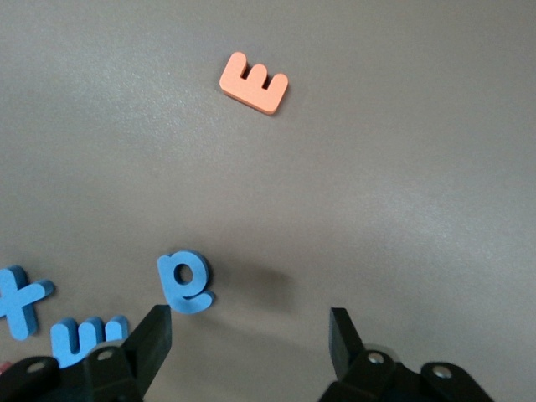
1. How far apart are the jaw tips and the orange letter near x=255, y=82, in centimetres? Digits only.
12.4
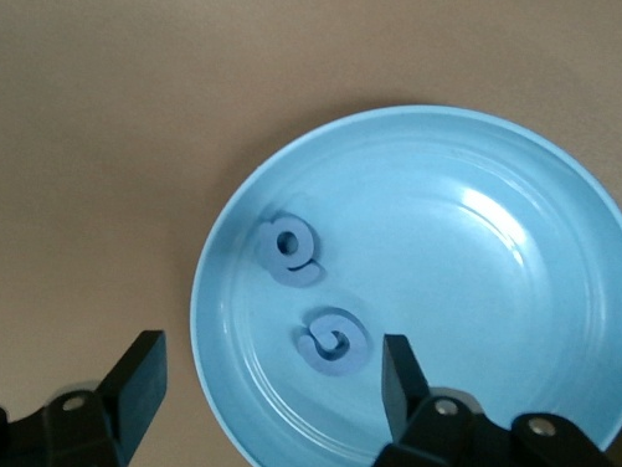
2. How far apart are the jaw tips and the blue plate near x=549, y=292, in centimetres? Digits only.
13.7
